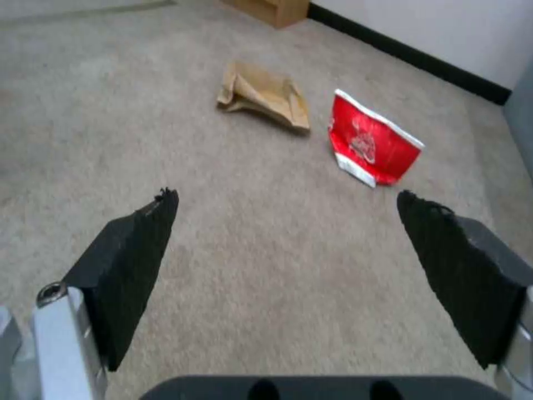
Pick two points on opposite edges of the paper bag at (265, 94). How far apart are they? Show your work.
Actual size ≈ 16.4 cm
Edge pixels: (222, 82), (306, 106)
Size in pixels = √((306 − 222)² + (106 − 82)²) = 87 px
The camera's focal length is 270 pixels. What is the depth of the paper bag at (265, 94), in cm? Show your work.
Distance = focal length × actual size ÷ size in pixels = 270 × 16.4 ÷ 87 = 50.9 cm
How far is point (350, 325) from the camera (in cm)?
29.6
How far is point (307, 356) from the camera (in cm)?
26.4
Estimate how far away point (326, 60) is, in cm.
88.7
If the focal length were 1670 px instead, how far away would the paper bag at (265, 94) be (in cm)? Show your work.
Distance = focal length × actual size ÷ size in pixels = 1670 × 16.4 ÷ 87 = 314.8 cm
